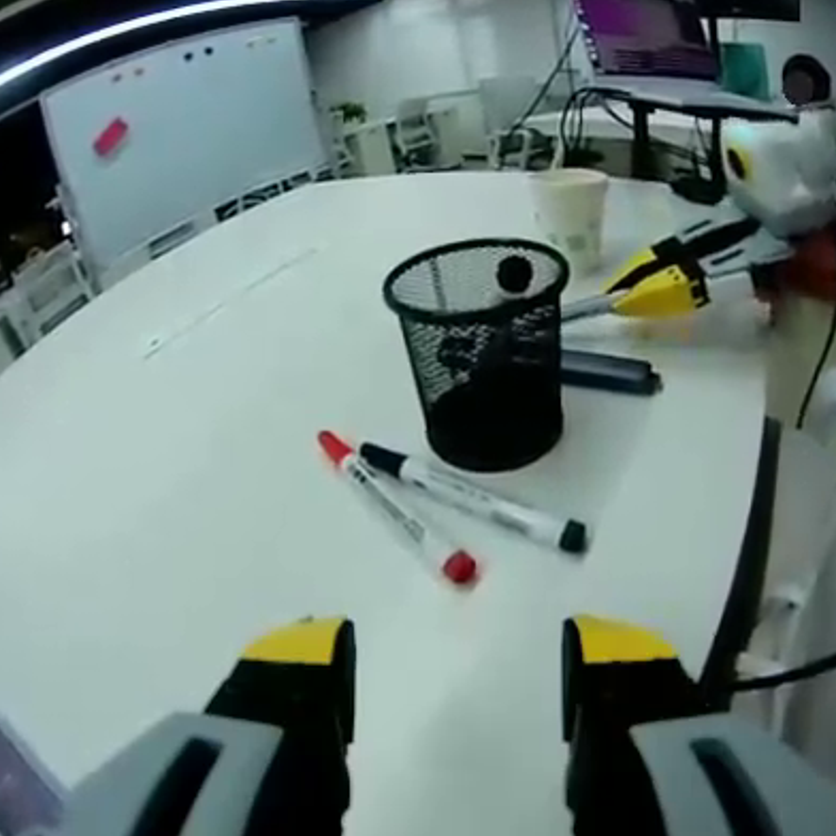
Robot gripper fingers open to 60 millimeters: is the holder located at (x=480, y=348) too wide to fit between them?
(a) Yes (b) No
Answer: a
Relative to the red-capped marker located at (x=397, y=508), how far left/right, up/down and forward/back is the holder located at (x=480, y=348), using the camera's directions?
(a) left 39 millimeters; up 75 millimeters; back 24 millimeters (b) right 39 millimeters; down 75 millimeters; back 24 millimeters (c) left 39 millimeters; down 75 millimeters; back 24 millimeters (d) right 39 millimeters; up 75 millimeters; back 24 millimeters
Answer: d
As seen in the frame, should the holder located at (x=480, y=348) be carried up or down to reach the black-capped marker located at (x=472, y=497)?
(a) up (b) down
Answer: b
